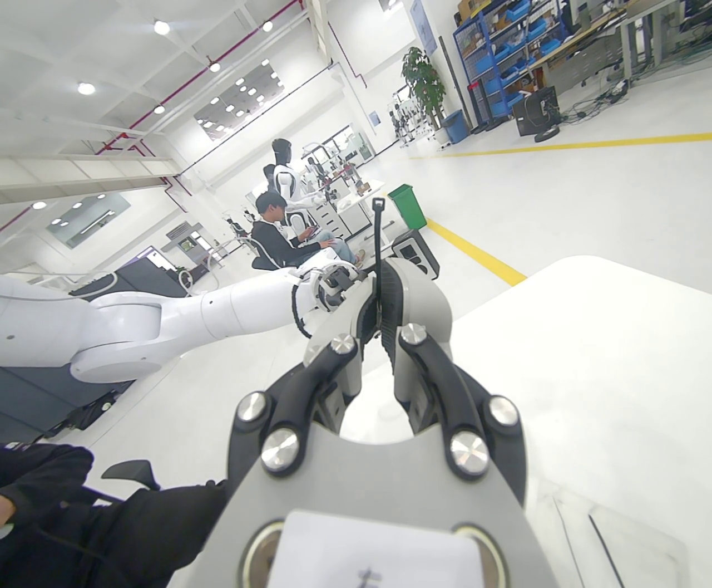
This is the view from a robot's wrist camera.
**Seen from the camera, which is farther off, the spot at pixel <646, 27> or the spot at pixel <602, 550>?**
spot at pixel <646, 27>

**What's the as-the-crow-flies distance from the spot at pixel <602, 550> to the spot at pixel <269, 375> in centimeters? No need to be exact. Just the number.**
223

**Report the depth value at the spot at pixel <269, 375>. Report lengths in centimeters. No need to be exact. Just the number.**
206

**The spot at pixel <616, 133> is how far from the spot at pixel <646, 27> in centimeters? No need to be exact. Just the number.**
163

